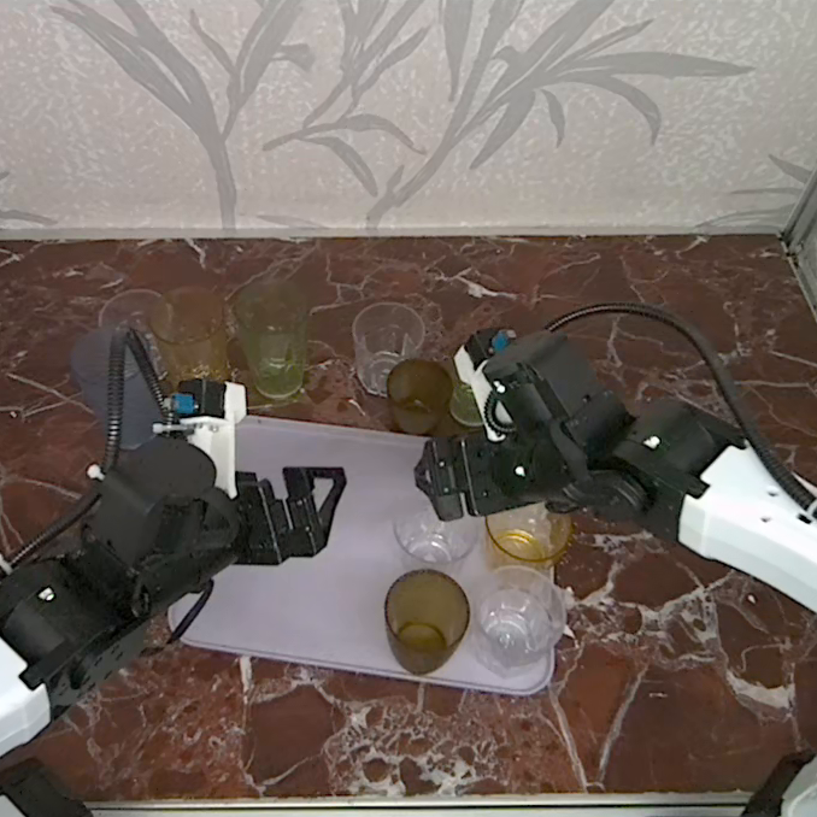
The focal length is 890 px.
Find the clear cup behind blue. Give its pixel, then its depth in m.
(150, 311), 1.050 m
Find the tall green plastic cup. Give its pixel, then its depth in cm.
(277, 374), 101.4 cm
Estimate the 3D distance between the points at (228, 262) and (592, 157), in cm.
51.3
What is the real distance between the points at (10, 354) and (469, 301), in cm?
59.0
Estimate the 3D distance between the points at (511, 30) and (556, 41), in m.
0.06
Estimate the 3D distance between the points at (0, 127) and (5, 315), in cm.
24.2
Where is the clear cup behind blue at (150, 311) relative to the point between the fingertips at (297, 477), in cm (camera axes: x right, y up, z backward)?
-18.7, 14.5, -28.5
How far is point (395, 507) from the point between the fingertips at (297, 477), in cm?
15.7
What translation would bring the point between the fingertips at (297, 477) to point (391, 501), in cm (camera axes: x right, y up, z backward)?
8.8, -4.6, -12.2
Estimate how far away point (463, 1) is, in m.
1.02
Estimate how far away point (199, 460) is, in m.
0.59
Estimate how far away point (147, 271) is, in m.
1.21
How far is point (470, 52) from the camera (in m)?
1.07
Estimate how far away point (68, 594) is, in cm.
55.8
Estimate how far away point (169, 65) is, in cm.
108.1
